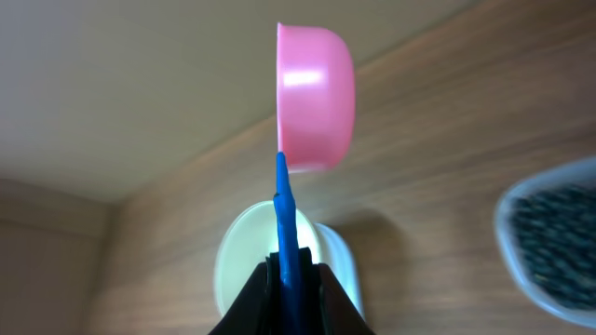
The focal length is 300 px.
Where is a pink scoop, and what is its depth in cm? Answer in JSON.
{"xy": [315, 66], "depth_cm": 13.2}
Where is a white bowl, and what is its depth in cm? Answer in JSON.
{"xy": [575, 173], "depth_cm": 24.1}
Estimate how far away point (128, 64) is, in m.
0.491
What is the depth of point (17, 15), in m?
0.404
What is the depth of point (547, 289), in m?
0.228
